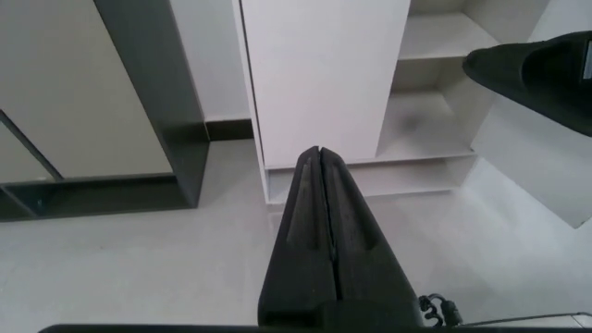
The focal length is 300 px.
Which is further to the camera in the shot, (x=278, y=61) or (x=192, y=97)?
(x=192, y=97)

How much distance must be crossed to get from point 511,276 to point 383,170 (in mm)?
328

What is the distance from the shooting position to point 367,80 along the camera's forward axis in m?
0.481

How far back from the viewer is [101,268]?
1.991ft

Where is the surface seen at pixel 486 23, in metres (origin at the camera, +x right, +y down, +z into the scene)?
(0.352, -0.274, 0.557)

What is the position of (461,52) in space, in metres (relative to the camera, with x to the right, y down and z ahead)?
(0.283, -0.204, 0.516)

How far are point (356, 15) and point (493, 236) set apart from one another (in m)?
0.539

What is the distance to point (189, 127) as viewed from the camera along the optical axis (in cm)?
69.1

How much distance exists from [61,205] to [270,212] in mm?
475

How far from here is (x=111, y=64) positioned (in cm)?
43.3

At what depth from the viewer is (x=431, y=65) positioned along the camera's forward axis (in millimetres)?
754

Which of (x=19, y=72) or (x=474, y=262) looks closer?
(x=19, y=72)

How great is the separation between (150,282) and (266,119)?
15.29 inches

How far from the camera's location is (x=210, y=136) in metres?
0.847

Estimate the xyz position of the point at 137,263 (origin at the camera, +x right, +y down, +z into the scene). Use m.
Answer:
(-0.322, 0.187, 0.613)

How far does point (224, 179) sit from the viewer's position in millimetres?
758

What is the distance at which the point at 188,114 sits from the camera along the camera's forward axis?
2.264 ft

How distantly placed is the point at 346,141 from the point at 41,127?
20.73 inches

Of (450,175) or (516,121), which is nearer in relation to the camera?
(516,121)

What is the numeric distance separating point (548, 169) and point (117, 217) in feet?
2.819

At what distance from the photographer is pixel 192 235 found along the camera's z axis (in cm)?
65.5
